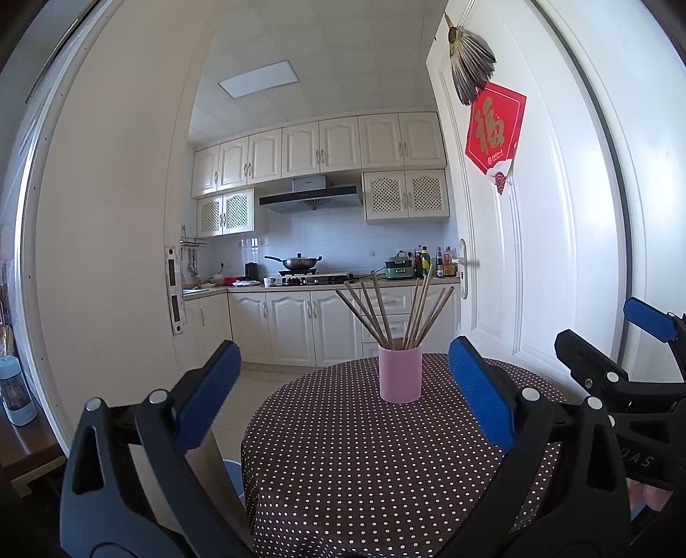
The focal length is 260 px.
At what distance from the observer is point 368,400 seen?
1.495ft

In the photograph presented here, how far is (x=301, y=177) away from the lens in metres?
2.314

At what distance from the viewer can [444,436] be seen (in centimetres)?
31.0

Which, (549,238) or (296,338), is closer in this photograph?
(549,238)

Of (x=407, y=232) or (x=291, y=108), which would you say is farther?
(x=407, y=232)

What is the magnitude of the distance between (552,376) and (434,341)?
1587mm

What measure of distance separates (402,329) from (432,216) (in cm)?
101.6

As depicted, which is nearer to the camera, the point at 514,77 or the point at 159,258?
the point at 159,258

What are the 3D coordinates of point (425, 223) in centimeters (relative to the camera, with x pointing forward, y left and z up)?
(246.9, -76.3, 41.2)

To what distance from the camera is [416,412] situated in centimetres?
39.5

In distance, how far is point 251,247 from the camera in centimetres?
275.6

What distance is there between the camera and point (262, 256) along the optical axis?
273.3cm

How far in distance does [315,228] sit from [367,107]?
128.7 centimetres

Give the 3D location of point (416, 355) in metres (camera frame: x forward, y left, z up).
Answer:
(0.436, -0.124, -0.155)

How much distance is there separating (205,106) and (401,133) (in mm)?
1759

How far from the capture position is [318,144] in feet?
7.415

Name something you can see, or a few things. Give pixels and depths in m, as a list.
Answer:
- tabletop [343, 471]: 0.263 m

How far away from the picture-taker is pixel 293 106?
78.97 inches
